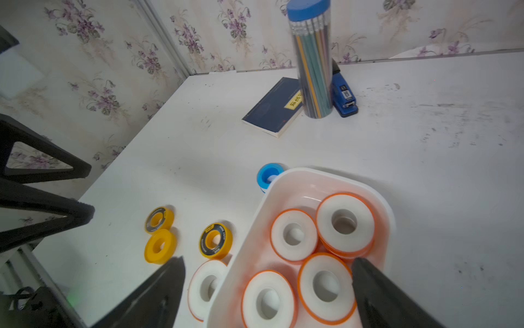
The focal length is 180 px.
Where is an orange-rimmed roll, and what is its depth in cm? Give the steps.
Pixel: (268, 303)
Edges: (241, 299), (296, 299)
Size in the image = 296 - 241 = 55 px
Real size ≈ 7.1 cm
Depth = focal length · real size / size in the image = 180 · 7.1 / 55 = 23.2 cm
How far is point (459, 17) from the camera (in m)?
0.393
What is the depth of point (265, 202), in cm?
27.0
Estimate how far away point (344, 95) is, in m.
0.380
